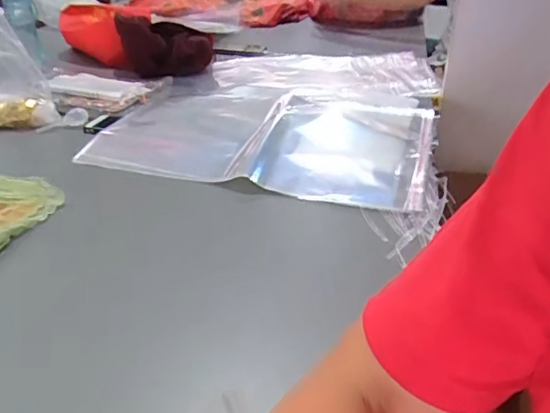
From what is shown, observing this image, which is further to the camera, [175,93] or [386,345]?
[175,93]

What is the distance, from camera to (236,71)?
1201 millimetres

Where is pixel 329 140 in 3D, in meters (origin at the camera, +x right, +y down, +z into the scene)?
(0.089, -0.108, 0.847)

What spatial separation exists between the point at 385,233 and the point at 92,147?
1.607 ft

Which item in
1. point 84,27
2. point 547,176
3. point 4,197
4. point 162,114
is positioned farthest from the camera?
point 84,27

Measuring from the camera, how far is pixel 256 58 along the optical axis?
1273 millimetres

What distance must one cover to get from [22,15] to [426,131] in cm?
84.9

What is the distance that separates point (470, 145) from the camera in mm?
1041

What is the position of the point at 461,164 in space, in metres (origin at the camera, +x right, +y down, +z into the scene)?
(0.378, -0.085, 1.046)

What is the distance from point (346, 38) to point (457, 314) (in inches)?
47.82

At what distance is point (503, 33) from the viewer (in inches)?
39.47

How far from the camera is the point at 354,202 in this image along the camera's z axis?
2.370ft

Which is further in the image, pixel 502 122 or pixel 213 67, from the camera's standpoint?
pixel 213 67

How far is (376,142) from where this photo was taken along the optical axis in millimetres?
842

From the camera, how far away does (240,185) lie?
75.5 centimetres

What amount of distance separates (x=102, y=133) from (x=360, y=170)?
442mm

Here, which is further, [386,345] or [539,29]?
[539,29]

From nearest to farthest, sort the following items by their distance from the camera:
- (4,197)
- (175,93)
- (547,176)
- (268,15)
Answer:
(547,176) → (4,197) → (175,93) → (268,15)

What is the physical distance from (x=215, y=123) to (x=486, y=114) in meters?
0.540

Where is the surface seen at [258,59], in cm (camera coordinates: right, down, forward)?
(-4.1, -36.0, 126.8)

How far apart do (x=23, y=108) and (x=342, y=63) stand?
29.17 inches

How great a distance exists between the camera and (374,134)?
0.862 meters

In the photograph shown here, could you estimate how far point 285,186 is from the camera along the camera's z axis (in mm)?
777
